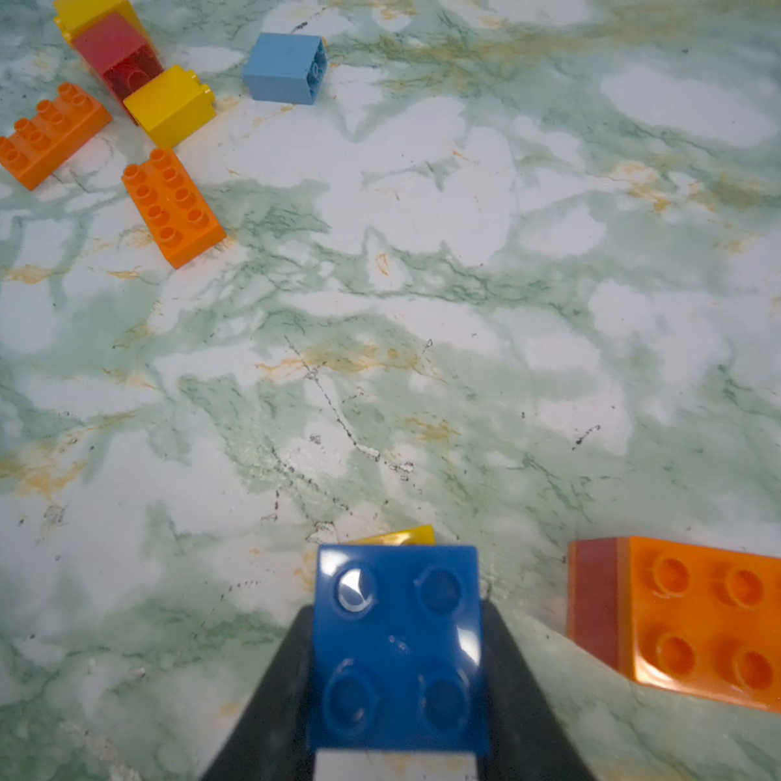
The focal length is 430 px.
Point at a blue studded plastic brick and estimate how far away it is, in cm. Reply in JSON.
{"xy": [399, 636], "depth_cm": 8.1}
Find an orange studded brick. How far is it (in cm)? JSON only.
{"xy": [47, 137], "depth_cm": 25.5}
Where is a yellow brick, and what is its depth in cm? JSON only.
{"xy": [168, 107], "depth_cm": 24.9}
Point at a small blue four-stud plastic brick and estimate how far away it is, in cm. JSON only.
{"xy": [286, 66], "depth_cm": 25.0}
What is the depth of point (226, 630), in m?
0.169
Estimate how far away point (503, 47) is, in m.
0.261
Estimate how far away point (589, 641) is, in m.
0.137
